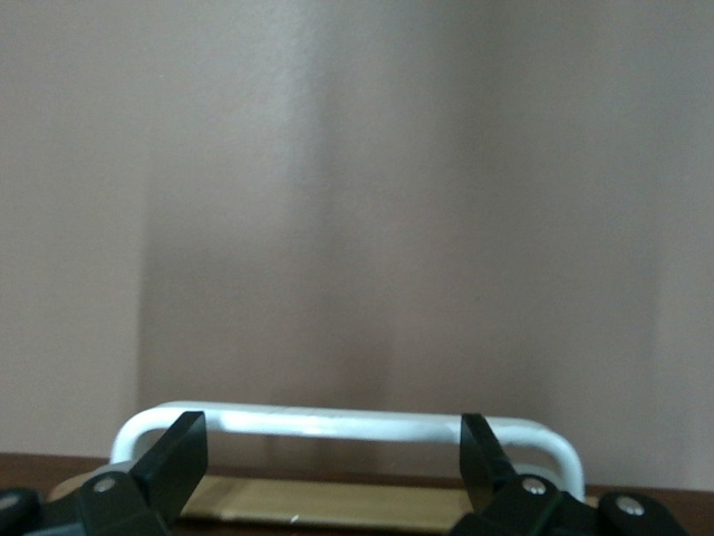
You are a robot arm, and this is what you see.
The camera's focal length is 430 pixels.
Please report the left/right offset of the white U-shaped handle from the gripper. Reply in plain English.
Estimate: 0.041 meters to the left.
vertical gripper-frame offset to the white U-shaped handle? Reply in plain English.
Offset is 0.008 meters up.
